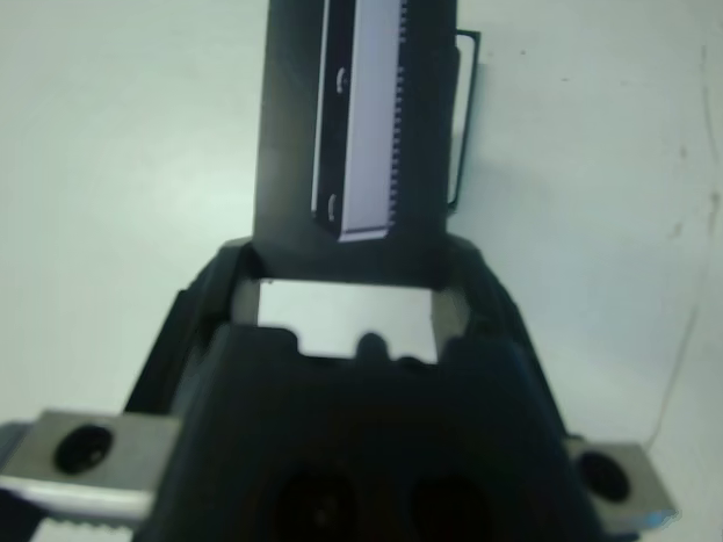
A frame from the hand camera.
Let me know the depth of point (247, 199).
I'd say 8.6 in.
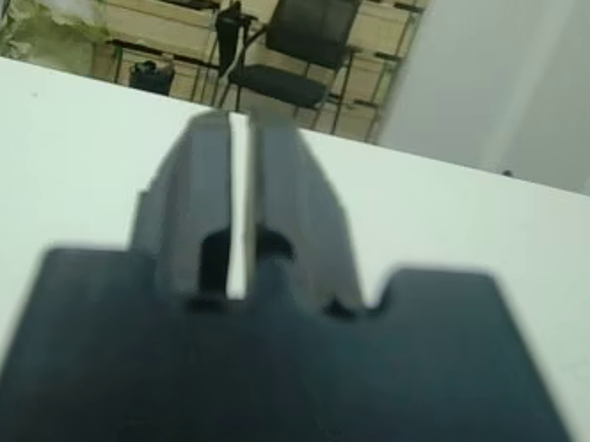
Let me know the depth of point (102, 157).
I'd say 15.3 in.
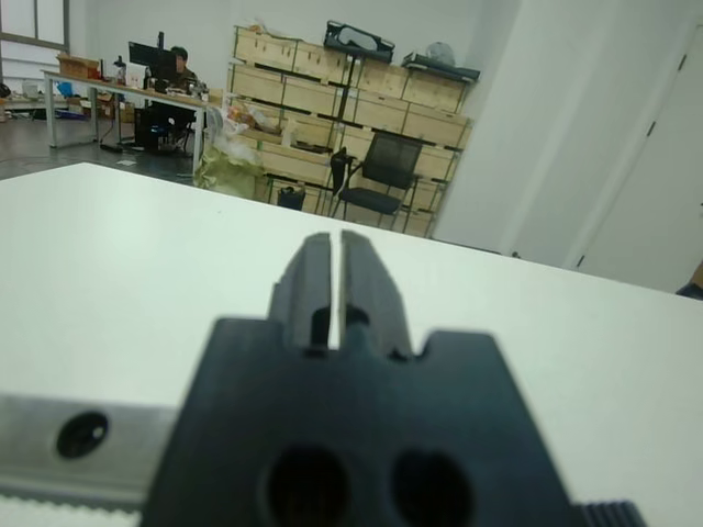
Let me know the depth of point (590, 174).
I'd say 90.8 in.
